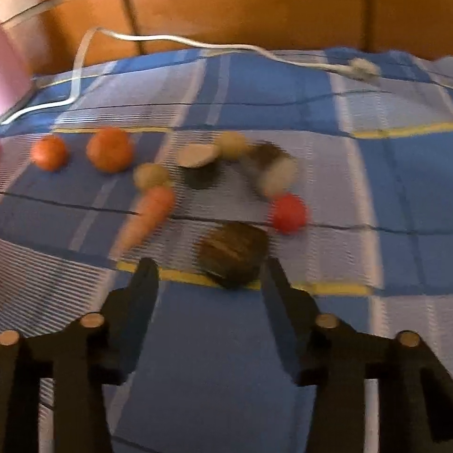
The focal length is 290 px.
Q: Seen from the camera, does reaching the carrot from its left put the hand between the red tomato seen at (286, 210) and the carrot? Answer in JSON.
A: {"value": "no"}
Q: Between the carrot and the image centre, which has the smaller pixel x-coordinate, the centre or the object? Answer in JSON.
A: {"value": "the object"}
